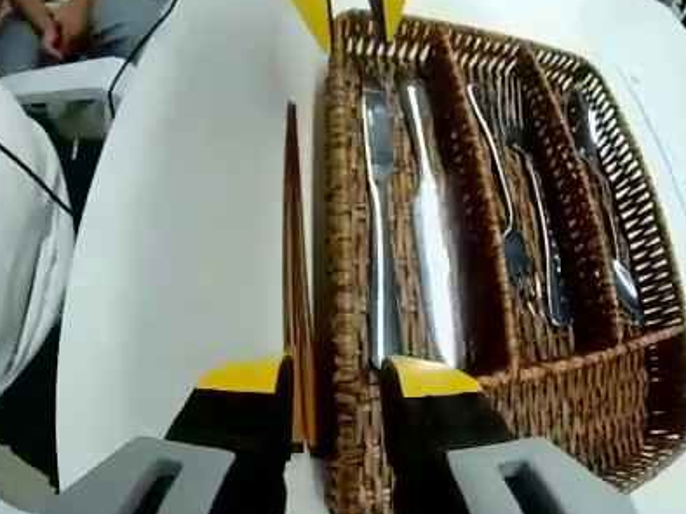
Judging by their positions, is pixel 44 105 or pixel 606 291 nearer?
pixel 606 291

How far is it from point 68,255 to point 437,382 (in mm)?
360

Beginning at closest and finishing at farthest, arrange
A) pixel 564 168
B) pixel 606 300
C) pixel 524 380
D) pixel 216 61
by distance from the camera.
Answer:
1. pixel 524 380
2. pixel 606 300
3. pixel 564 168
4. pixel 216 61

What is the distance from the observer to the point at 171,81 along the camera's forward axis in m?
0.25

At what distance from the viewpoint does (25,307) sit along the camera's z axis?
247 mm

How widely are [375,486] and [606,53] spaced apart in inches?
22.07

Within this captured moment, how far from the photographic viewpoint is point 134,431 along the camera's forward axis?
0.557 feet

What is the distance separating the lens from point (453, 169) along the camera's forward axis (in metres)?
0.23

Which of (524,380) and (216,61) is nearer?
(524,380)

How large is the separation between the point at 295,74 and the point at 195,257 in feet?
0.54

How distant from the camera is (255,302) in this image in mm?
206

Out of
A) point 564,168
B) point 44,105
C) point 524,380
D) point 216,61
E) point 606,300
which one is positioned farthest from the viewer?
point 44,105

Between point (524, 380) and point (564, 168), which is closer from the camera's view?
point (524, 380)

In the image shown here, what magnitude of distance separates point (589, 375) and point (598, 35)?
479 millimetres

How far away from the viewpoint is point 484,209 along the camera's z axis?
0.642 ft

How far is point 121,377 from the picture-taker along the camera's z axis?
0.18 metres

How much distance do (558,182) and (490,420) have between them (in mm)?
220

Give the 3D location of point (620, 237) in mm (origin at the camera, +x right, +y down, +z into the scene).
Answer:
(230, -6, 244)

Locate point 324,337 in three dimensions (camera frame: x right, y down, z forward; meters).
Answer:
(-0.010, 0.044, 0.199)

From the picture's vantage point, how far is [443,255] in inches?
8.63

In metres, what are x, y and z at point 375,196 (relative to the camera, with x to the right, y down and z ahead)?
(0.020, -0.038, 0.228)

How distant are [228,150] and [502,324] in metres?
0.20

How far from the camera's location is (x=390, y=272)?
21.4 cm
